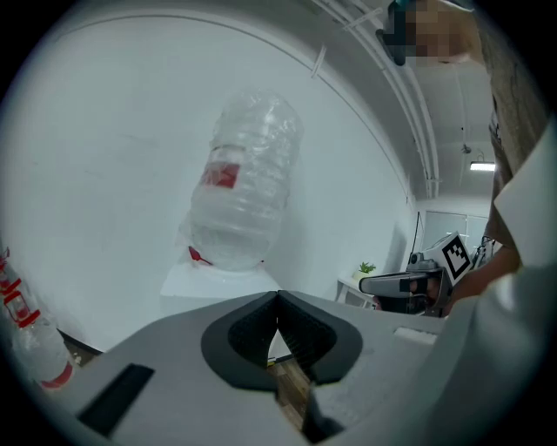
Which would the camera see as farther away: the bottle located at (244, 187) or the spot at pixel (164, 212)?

The spot at pixel (164, 212).

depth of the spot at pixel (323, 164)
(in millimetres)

719 mm.

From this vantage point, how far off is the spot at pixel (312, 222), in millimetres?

718 mm.

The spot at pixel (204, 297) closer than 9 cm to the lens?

No.

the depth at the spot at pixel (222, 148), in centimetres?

26.7 cm.

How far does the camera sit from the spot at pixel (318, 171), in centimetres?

70.8 cm.

